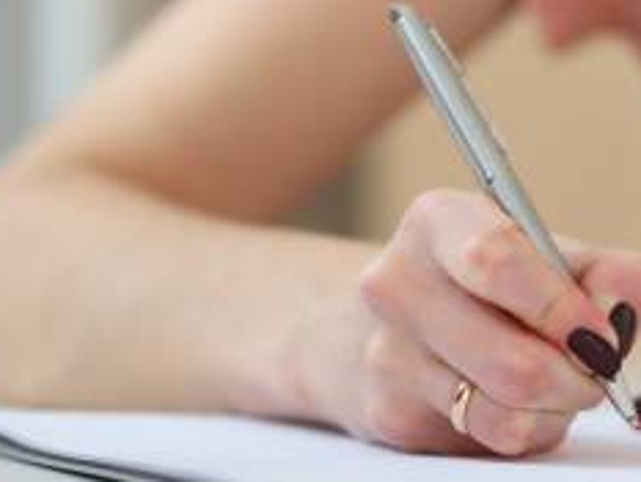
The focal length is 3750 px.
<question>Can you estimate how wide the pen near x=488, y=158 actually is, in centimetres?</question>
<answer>1.0 cm</answer>
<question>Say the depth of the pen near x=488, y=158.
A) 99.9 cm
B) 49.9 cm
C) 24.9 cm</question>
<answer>A)</answer>
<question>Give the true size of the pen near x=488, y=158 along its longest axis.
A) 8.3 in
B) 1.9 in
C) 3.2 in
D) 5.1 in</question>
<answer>D)</answer>
